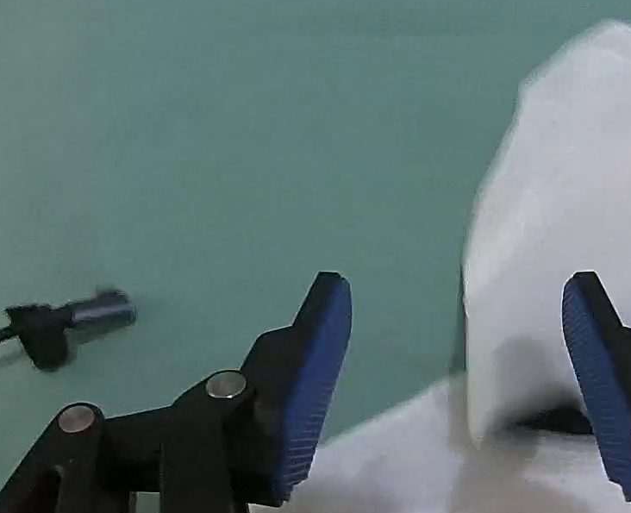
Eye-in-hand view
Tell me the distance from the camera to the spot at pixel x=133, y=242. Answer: Approx. 199 mm.
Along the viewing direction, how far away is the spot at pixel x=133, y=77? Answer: Approx. 242 mm.
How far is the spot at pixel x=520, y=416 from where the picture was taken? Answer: Approx. 158 mm.
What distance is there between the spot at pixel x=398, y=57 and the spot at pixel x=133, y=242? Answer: Approx. 152 mm.
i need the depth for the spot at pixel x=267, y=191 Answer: Approx. 209 mm.
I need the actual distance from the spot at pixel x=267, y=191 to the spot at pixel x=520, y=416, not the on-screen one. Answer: Approx. 124 mm.
